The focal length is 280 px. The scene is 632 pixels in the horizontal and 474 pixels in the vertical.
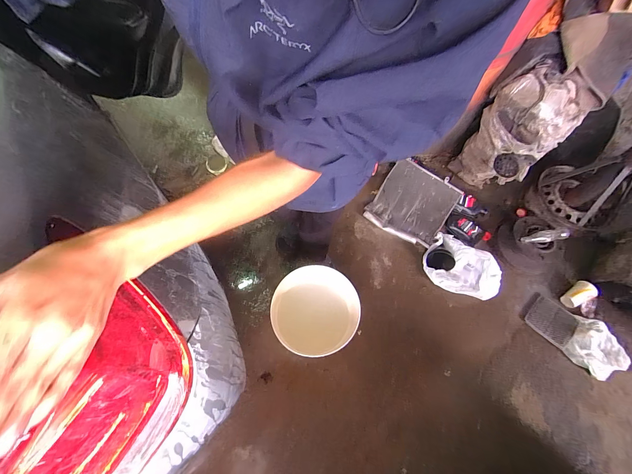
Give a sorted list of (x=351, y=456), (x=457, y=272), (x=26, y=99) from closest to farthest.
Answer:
(x=26, y=99) < (x=351, y=456) < (x=457, y=272)

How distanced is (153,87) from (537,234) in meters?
1.76

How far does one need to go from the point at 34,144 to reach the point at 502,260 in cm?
155.6

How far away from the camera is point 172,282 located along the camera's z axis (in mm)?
494

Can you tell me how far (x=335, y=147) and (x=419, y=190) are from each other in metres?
1.28

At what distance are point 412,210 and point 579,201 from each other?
672mm

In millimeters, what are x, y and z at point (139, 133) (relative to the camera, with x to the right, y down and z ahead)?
(-986, -581, 1559)

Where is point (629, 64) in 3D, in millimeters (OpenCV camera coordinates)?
(1184, -651, 1049)

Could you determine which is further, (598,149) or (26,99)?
(598,149)

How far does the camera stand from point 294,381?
3.714ft

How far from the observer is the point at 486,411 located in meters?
1.09

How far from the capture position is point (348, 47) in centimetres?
19.7

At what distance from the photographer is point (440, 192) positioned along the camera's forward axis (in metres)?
1.40

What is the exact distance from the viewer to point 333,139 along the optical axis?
264 millimetres

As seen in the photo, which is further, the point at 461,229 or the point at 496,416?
the point at 461,229

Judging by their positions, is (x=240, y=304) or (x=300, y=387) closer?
(x=300, y=387)

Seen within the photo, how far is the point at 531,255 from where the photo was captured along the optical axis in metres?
1.24

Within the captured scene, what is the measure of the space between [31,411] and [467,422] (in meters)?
1.33

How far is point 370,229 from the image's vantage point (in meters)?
1.40

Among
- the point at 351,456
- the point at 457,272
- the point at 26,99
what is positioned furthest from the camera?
the point at 457,272

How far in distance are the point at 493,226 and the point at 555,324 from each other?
0.49 m

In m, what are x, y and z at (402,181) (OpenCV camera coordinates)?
(0.454, -0.291, 1.462)

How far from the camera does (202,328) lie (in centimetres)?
51.7
